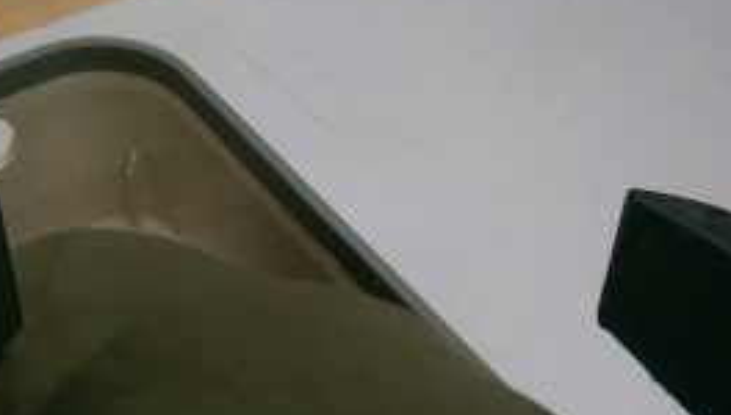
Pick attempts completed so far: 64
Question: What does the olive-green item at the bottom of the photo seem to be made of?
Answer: It seems to be made of fabric.

Question: Of the surface at 596,114 and the surface at 427,355, which one is farther from the camera?
Answer: The surface at 596,114

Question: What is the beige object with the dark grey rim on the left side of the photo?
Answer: It is a tub or bin.

Question: which one closer to camera, the surface at 663,167 or the tub at 148,70?
Answer: The tub at 148,70

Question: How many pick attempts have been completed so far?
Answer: 64 pick attempts

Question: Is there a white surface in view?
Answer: Yes, there is.

